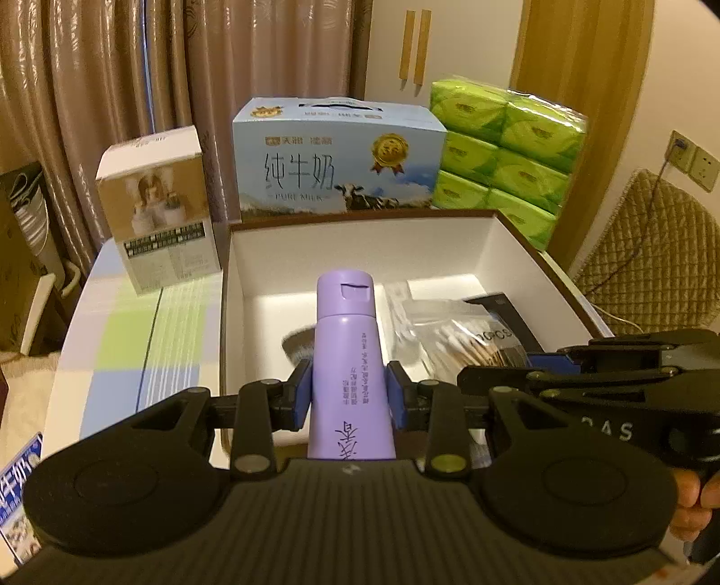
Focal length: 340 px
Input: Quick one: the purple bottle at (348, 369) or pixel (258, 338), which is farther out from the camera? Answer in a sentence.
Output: Pixel (258, 338) is further away.
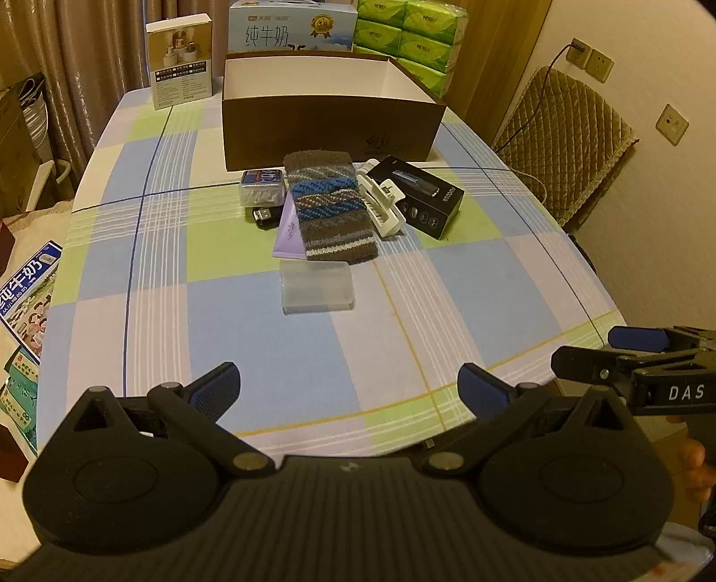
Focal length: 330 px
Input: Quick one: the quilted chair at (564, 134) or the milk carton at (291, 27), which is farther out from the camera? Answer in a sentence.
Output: The quilted chair is further away.
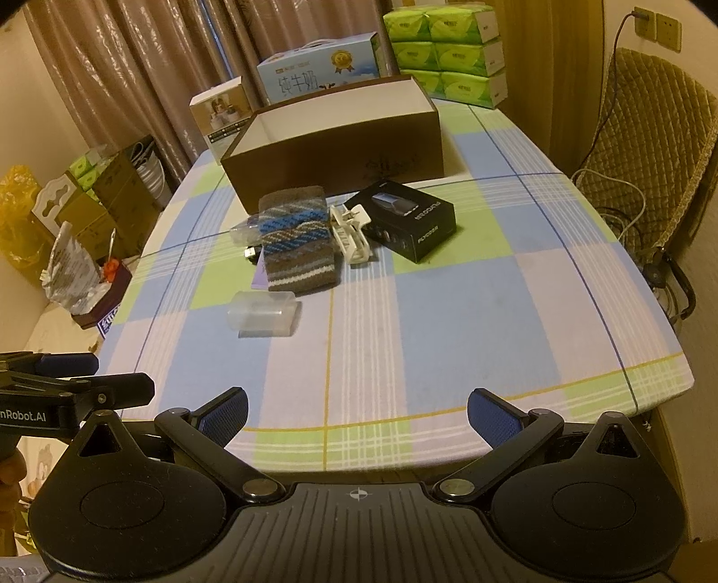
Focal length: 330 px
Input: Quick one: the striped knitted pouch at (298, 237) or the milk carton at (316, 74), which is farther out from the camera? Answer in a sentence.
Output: The milk carton is further away.
